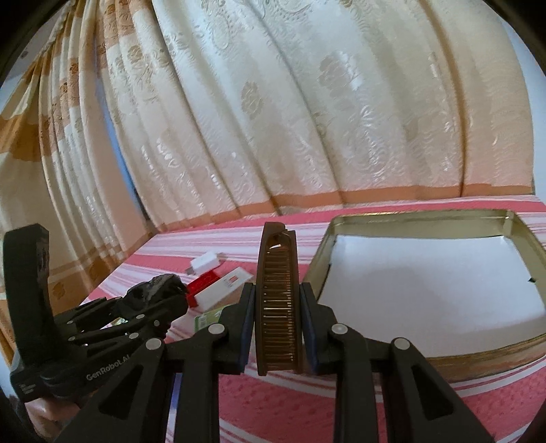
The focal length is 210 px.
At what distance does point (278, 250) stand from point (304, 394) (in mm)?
123

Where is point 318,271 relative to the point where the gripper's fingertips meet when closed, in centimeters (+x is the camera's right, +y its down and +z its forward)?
(4.6, 0.3, 9.2)

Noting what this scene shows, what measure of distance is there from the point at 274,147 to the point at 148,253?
0.459 meters

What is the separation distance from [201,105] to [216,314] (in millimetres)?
395

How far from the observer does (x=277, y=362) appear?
0.292 ft

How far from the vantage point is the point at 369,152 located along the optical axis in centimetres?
33.4

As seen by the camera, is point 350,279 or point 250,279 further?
point 250,279

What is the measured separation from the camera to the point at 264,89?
1.039 ft

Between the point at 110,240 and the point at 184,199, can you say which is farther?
the point at 110,240

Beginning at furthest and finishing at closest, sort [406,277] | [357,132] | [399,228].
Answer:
[357,132] > [399,228] > [406,277]

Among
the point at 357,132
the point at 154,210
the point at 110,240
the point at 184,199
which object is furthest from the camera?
the point at 110,240

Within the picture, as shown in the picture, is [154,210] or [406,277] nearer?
[406,277]

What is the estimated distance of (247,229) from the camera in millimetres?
464

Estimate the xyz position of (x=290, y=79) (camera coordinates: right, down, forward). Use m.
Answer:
(0.027, -0.276, 0.298)

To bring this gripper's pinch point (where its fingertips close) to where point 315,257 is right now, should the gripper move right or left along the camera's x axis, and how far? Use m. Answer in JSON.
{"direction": "right", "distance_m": 0.040}

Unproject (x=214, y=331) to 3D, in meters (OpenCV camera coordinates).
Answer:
(-0.024, 0.039, 0.076)

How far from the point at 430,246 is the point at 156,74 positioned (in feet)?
2.083

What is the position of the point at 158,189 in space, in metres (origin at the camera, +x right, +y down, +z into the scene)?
(-0.350, -0.134, 0.548)

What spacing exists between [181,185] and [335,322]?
55.4 cm

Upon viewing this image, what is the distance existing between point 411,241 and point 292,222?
0.237m

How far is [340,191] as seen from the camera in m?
0.406

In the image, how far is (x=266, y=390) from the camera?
0.147 meters

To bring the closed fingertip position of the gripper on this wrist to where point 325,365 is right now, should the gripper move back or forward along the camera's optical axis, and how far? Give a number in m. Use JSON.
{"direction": "back", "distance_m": 0.064}

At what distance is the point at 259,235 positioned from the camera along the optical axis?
0.416 m

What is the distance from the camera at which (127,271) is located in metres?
0.472

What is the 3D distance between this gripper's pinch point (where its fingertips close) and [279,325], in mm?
32

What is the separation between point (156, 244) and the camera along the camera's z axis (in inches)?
22.59
